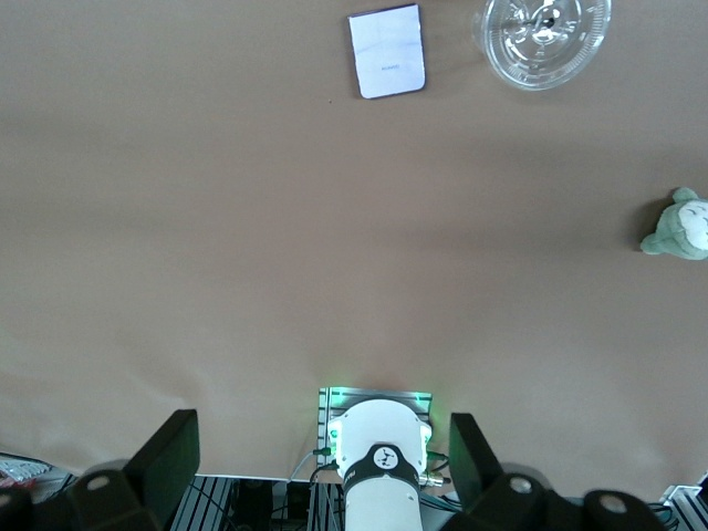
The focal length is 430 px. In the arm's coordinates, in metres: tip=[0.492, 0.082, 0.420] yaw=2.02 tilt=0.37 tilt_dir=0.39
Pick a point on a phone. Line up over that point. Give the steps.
Phone: at (386, 51)
Where the gripper would land: (351, 156)
Offset right in the picture ≈ 0.040 m
Offset up in the picture ≈ 0.118 m
Picture right, in the arm's axes = (cos(yaw), sin(yaw)) = (cos(2.02), sin(2.02)) = (-0.434, 0.901)
Picture up, in the arm's axes = (-sin(yaw), cos(yaw)) = (-0.901, -0.434)
Move = offset right * picture right + offset up * picture up = 0.040 * (-0.434, 0.901) + 0.118 * (-0.901, -0.434) = (-0.124, -0.015) m
Goal = tip + move = (0.492, 0.082) + (-0.124, -0.015) = (0.368, 0.067) m
Distance to move = sqrt((-0.124)^2 + (-0.015)^2) = 0.125 m
Lined up before moving (within 0.02 m)? 0.125 >= 0.02, so no
